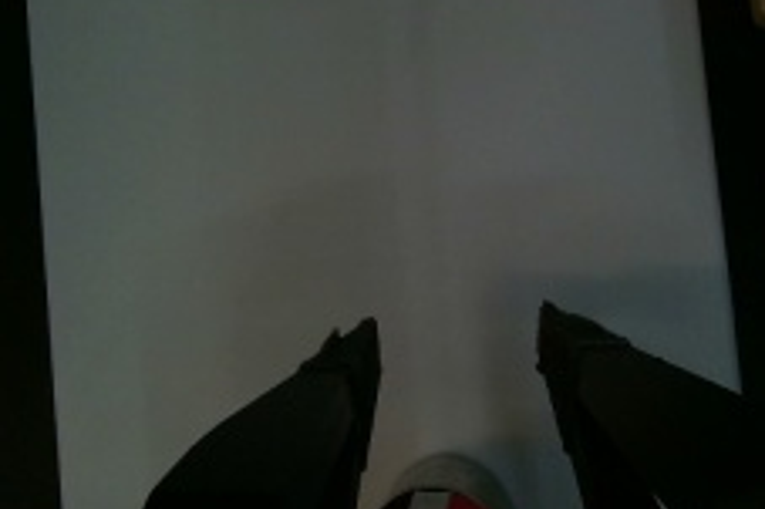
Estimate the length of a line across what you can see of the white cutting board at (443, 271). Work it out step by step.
True span ~ 28.0 cm
Edge pixels: (48, 296), (721, 254)
Apparent span = sqrt((721 - 48)**2 + (296 - 254)**2) = 674 px
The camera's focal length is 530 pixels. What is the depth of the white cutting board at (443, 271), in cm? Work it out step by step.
Distance = focal length * true span / apparent span = 530 * 28.0 / 674 = 22.0 cm
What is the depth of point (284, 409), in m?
0.096
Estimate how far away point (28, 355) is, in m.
0.232
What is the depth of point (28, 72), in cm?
23.8
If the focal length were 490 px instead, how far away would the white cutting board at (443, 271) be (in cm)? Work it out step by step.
Distance = focal length * true span / apparent span = 490 * 28.0 / 674 = 20.4 cm
